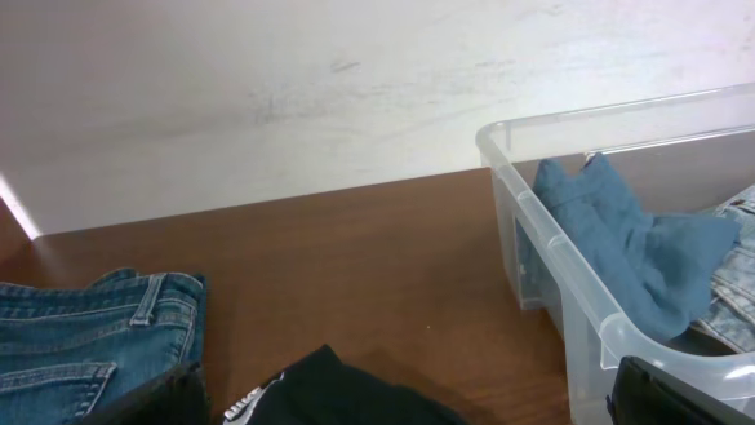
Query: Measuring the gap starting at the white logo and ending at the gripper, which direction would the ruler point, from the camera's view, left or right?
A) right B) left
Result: A
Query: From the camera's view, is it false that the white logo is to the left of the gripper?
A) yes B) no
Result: B
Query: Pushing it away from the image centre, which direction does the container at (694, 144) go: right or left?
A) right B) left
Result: A
